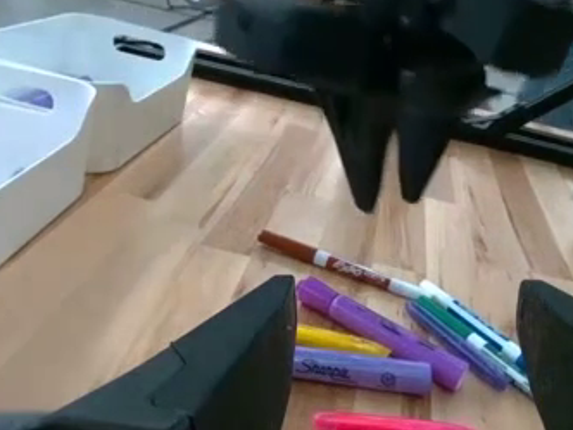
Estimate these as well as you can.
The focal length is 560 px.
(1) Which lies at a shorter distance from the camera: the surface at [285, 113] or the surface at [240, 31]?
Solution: surface at [240, 31]
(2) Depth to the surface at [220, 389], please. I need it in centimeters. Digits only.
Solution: 6.5
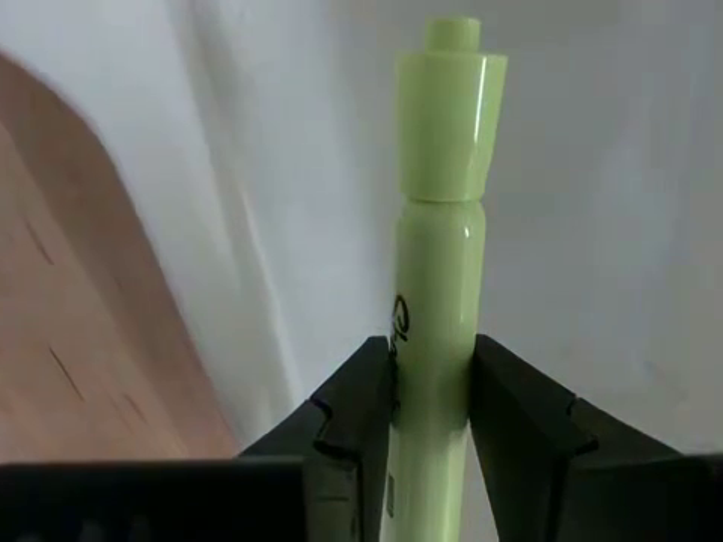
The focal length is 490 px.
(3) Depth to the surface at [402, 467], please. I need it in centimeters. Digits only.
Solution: 9.7
